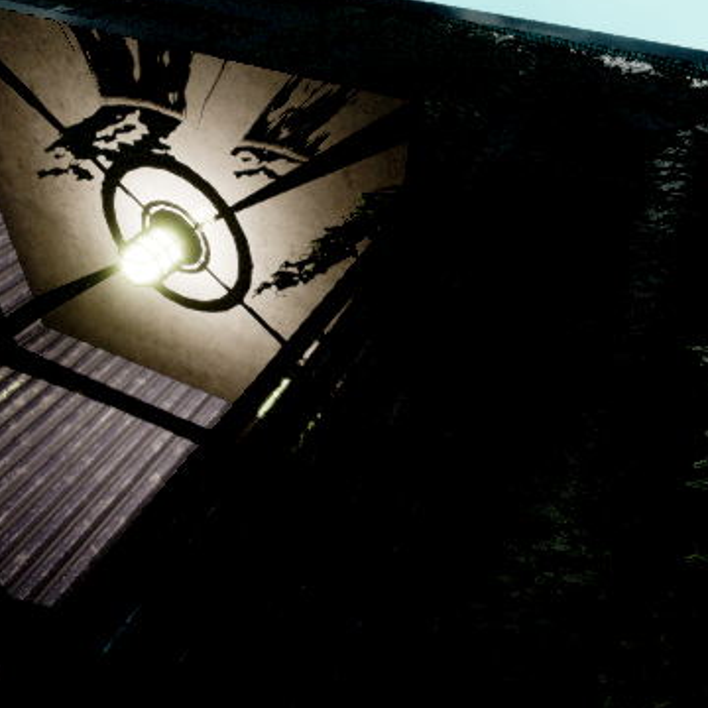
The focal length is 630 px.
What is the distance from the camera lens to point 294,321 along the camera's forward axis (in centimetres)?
382

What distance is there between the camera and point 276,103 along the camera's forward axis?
2921 millimetres

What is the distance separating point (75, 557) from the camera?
3770 millimetres

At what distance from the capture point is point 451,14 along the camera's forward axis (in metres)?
4.87

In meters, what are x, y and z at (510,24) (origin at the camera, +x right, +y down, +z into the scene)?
(1.20, -2.53, 4.74)

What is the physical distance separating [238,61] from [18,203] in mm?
2296

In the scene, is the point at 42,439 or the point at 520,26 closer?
the point at 42,439

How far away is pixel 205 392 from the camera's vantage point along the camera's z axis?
4.75 metres

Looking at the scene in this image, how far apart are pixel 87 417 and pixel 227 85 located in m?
2.67

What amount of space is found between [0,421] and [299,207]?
9.22 feet

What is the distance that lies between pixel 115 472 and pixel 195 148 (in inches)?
86.8

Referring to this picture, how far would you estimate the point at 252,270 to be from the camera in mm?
3700

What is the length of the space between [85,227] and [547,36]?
3.61 meters

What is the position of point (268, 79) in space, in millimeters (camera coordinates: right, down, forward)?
(-397, -1264, 2862)

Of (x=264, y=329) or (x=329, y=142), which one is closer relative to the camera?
(x=329, y=142)

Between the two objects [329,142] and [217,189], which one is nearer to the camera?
[329,142]

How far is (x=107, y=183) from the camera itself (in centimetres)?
379

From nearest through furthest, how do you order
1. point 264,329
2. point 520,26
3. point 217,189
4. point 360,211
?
point 360,211
point 217,189
point 264,329
point 520,26

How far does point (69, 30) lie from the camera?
319 centimetres

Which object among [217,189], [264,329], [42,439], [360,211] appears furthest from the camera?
[42,439]

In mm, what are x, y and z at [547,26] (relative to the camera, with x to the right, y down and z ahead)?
(1468, -2494, 4695)

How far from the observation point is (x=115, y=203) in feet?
12.7

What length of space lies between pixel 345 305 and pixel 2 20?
2.63 m
